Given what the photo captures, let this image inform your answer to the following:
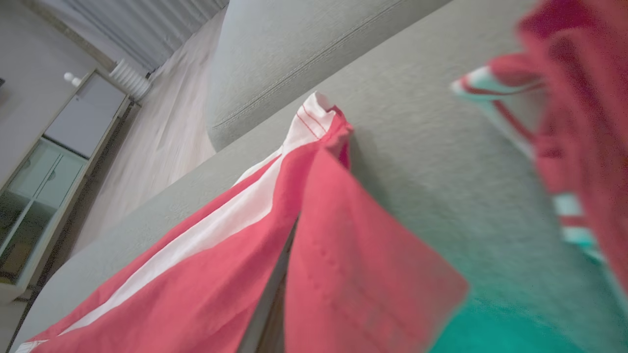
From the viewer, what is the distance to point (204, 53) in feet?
6.886

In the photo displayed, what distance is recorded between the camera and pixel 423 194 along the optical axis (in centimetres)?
10.7

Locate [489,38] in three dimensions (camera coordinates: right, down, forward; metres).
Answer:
(0.103, -0.093, 0.138)

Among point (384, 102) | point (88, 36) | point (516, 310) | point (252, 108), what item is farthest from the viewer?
point (88, 36)

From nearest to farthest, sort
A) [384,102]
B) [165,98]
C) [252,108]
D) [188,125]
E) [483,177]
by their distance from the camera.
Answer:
[483,177]
[384,102]
[252,108]
[188,125]
[165,98]

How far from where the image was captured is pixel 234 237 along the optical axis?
11.9cm

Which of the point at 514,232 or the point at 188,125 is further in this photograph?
the point at 188,125

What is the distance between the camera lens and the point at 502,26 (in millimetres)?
139

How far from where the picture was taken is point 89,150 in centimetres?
184.2

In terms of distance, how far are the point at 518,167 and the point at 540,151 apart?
0.021 meters

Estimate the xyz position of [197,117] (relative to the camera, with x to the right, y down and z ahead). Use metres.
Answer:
(-0.690, -0.466, 1.422)

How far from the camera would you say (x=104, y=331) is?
12.2cm

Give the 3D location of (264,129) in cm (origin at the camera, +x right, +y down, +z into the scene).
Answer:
(-5.0, -6.6, 23.9)

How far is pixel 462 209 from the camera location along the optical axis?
9.6cm

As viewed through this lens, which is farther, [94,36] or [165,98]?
[94,36]

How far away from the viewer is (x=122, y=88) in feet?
7.628

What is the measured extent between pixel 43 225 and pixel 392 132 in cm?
223.1

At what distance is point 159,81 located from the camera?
8.546ft

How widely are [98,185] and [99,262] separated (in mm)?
2234

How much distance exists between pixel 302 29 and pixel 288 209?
0.342 metres

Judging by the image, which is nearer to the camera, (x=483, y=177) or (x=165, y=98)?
(x=483, y=177)

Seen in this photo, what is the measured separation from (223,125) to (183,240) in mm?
299

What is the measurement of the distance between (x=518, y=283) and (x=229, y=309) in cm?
10.1
